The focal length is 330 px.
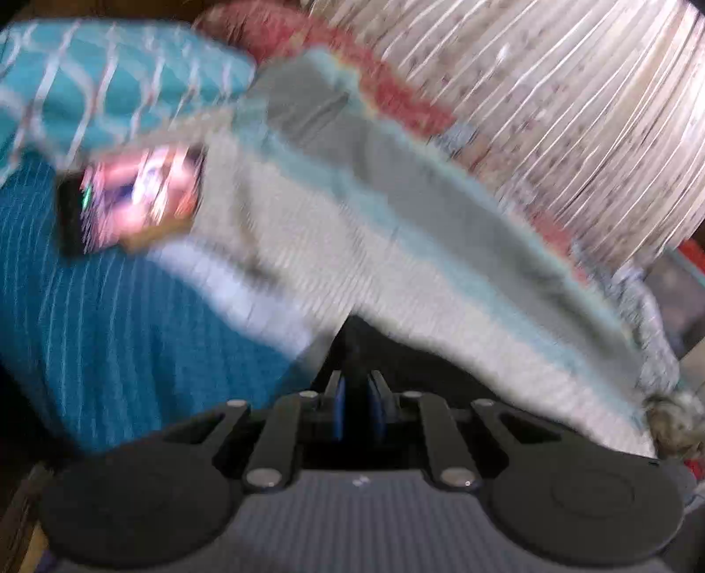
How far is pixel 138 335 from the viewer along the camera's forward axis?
167 millimetres

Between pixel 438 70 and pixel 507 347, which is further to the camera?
pixel 438 70

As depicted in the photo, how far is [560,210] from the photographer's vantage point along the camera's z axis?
126.8cm

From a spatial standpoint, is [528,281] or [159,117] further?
[528,281]

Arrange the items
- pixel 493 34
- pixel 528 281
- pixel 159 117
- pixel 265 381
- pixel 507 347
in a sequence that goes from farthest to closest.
pixel 493 34, pixel 528 281, pixel 507 347, pixel 159 117, pixel 265 381

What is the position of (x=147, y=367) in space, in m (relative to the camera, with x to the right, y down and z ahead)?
(-0.122, 0.037, 0.159)

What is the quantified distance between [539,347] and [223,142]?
2.098ft

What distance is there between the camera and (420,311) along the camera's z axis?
38.4 cm

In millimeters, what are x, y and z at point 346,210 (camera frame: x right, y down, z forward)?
(-20, -136, 470)

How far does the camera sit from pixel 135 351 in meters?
0.160

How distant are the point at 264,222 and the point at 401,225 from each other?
270 millimetres

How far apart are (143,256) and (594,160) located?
5.267 ft

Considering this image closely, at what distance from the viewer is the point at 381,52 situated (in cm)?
104.9

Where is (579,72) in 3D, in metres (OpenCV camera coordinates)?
(0.917, -0.967, 0.892)

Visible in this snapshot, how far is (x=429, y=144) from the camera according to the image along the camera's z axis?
87.5cm

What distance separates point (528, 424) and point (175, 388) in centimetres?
17.3

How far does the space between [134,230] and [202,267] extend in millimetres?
73

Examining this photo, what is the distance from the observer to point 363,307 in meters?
0.328

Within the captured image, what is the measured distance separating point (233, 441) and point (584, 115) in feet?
5.209

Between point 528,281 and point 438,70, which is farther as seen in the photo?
point 438,70

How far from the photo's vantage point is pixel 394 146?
66.1 cm

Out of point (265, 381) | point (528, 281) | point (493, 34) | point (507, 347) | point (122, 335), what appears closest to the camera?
point (122, 335)

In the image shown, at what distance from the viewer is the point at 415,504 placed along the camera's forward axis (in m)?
0.052
